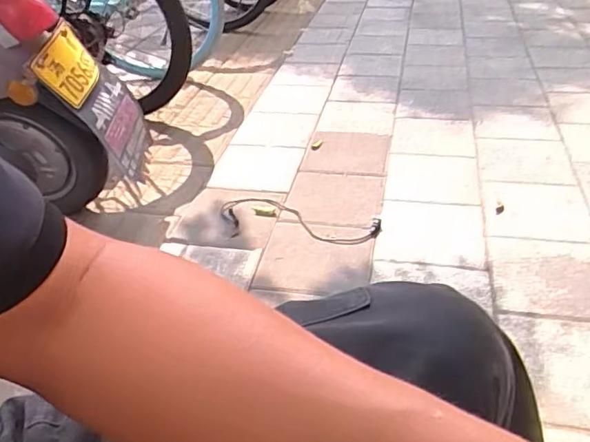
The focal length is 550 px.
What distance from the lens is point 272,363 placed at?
0.788ft

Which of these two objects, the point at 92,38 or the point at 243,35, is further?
the point at 243,35

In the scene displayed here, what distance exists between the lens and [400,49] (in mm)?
2253

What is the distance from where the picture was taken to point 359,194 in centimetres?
140.4

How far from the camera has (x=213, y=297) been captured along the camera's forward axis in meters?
0.262

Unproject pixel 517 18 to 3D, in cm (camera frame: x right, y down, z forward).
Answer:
(101.9, -92.8, 250.8)

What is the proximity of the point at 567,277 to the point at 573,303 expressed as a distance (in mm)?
80

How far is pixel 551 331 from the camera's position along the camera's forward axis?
3.327 feet

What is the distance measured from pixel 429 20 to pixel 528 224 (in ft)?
5.172

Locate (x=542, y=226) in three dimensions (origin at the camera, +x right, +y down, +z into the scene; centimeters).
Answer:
(56.6, 1.2, 125.7)

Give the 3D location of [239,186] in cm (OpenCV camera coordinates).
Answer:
(-15.0, -9.4, 147.9)

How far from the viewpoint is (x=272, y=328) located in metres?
0.253

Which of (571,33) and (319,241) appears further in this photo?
(571,33)

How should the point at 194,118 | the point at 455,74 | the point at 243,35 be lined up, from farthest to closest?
the point at 243,35 > the point at 455,74 > the point at 194,118

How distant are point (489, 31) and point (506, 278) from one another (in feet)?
5.066

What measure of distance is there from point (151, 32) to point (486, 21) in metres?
1.420

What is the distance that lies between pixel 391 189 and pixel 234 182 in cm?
42.2

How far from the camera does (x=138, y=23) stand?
80.22 inches

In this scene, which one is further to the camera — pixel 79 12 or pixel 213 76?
pixel 213 76

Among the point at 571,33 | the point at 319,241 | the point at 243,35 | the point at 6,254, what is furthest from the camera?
the point at 243,35

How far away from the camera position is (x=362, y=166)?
1502 mm

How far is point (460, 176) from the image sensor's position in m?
1.442

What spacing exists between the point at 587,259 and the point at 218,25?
1.759 meters
